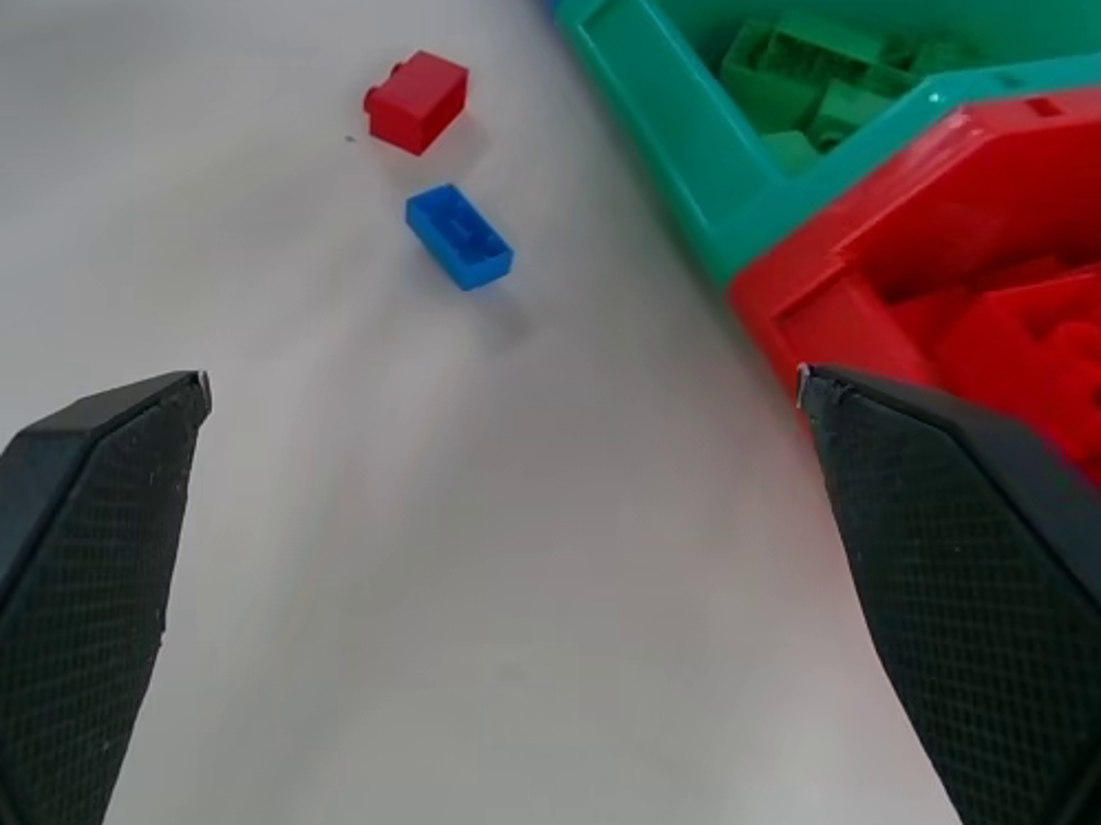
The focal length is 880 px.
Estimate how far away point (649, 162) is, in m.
0.241
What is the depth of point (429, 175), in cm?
26.6
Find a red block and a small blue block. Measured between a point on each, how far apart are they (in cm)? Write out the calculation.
Red block: at (418, 104), depth ≈ 26.3 cm
Small blue block: at (451, 228), depth ≈ 23.6 cm
Offset across the image ≈ 4.2 cm
Depth offset = 26.3 − 23.6 = 2.7 cm
Total distance = √(offset across the image² + depth offset²) = √(4.2² + 2.7²) = 5.0 cm
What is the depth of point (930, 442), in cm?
7.6
